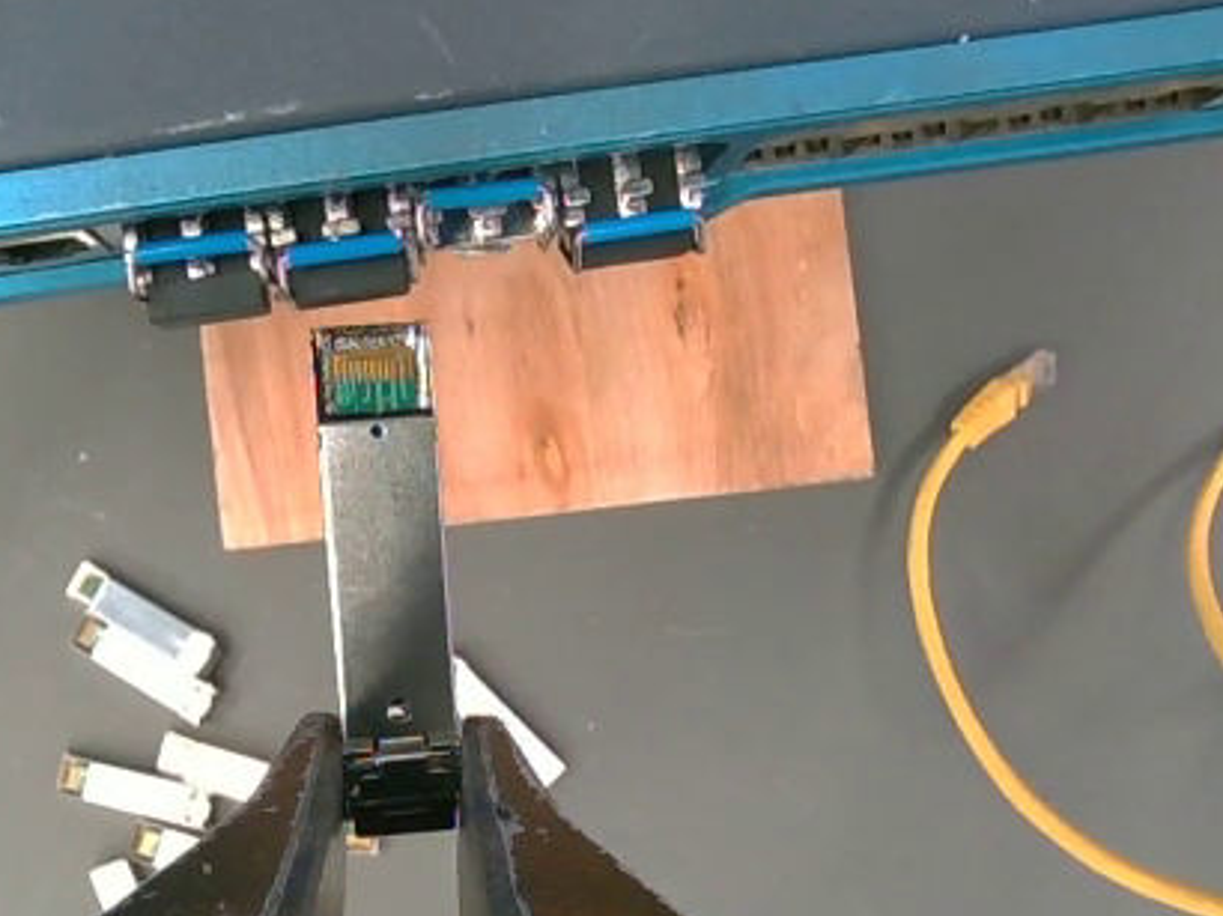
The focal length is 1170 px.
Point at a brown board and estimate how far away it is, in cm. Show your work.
Position in the image: (687, 377)
Endpoints: (210, 411), (856, 333)
Size in pixels = √((856 − 210)² + (411 − 333)²) = 651 px
Real size ≈ 22.0 cm
Distance from the camera = focal length × real size ÷ size in pixels = 1170 × 22.0 ÷ 651 = 39.5 cm
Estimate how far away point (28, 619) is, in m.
0.409
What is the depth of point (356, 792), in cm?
13.3
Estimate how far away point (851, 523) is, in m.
0.400
